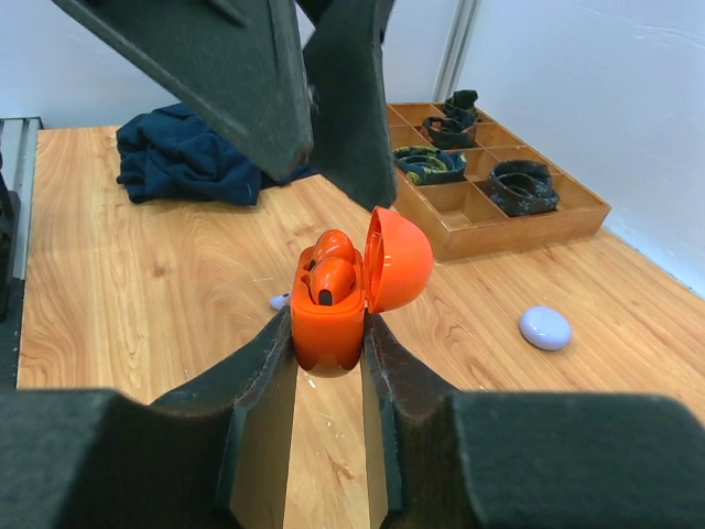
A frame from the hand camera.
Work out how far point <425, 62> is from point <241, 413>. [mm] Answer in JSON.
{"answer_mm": 900}
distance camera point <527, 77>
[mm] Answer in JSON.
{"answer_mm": 724}
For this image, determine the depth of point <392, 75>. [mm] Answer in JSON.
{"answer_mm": 830}
